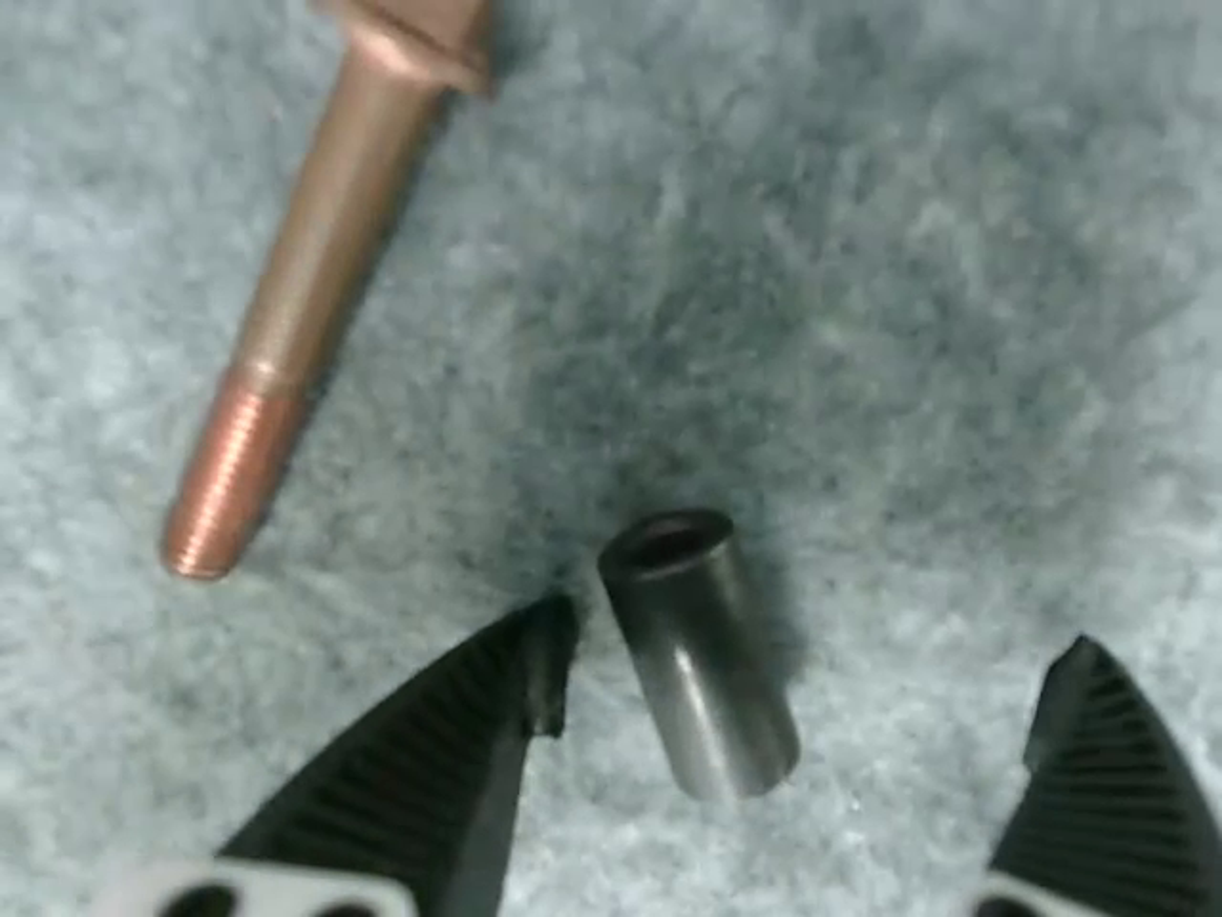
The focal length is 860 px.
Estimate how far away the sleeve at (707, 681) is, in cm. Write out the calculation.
True size ~ 3.6 cm
Endpoints: (655, 514), (743, 796)
Size in pixels = sqrt((743 - 655)**2 + (796 - 514)**2) = 295 px
Depth = focal length * true size / size in pixels = 860 * 3.6 / 295 = 10.5 cm
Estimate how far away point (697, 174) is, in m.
0.094
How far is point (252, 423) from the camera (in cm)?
9.4
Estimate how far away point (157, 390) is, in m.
0.099
